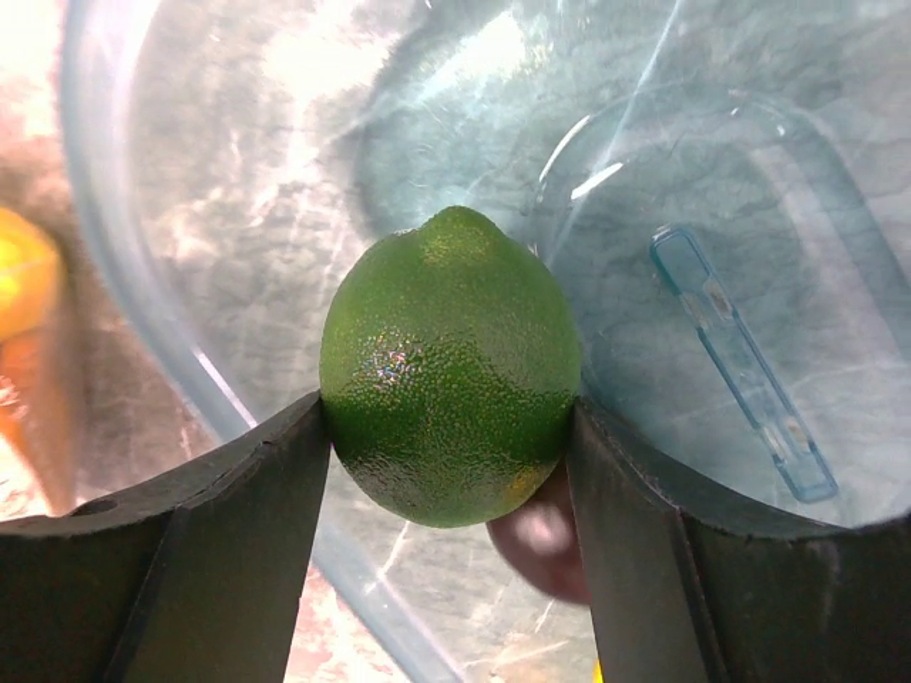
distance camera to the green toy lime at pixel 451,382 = 0.116 m
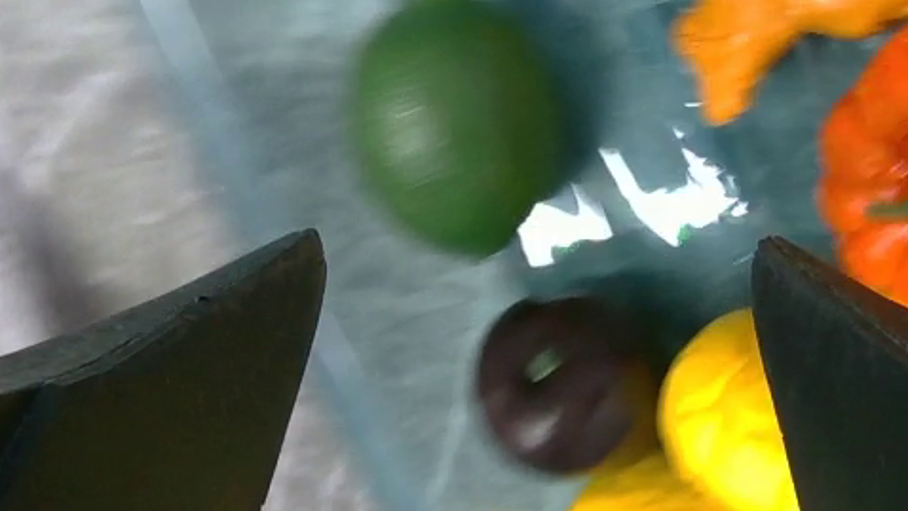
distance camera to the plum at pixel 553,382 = 0.223 m
